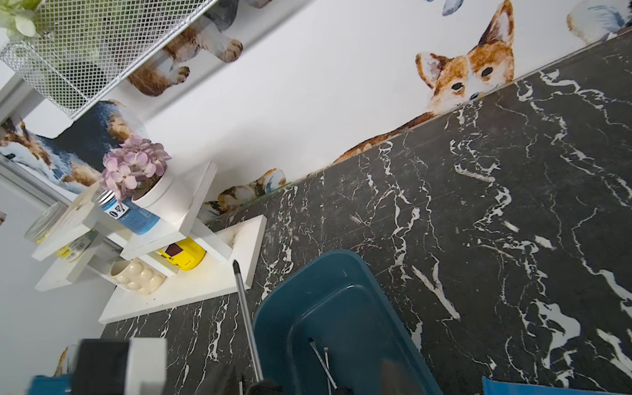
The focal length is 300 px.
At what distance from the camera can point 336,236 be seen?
1.623 ft

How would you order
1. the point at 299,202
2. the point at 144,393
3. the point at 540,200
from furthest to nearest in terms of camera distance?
the point at 299,202 > the point at 540,200 > the point at 144,393

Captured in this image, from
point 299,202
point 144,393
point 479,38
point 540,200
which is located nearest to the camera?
point 144,393

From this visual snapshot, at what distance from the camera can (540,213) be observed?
1.141ft

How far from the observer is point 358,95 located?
1.868 feet

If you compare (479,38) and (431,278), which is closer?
(431,278)

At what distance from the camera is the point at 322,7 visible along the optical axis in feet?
1.57

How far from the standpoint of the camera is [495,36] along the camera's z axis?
19.41 inches

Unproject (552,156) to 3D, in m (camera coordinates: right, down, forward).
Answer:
(0.297, -0.048, 0.385)

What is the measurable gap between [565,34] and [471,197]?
0.31 meters

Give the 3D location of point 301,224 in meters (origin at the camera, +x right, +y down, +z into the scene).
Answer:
(-0.028, 0.049, 0.561)

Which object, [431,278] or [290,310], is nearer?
[431,278]

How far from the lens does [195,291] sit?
58.7 cm

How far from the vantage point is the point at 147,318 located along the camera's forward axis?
0.64m

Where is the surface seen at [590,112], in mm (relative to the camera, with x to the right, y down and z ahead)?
(352, -101, 396)

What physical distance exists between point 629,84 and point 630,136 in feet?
0.29

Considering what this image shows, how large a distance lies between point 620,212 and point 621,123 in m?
0.12

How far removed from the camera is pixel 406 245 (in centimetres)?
41.4

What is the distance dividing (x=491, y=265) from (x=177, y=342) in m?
0.53

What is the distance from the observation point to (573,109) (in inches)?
16.22

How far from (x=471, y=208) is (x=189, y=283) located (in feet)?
1.78

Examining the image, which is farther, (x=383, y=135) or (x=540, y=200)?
(x=383, y=135)

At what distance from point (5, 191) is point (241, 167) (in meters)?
0.58
